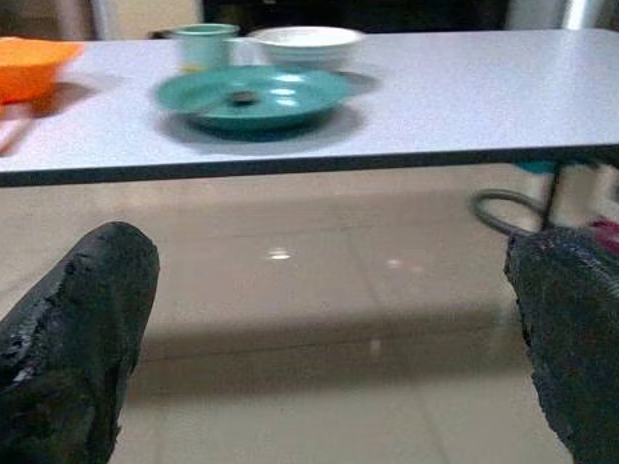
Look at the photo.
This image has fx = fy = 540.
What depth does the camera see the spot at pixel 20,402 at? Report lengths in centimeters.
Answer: Approx. 6.0 cm
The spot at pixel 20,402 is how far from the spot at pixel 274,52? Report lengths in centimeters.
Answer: Approx. 66.7 cm
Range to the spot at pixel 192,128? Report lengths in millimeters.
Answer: Approx. 564 mm
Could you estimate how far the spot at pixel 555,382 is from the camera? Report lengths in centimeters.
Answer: Approx. 8.5 cm
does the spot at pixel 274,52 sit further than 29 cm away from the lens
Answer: Yes
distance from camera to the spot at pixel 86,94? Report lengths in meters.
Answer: Approx. 0.686 m
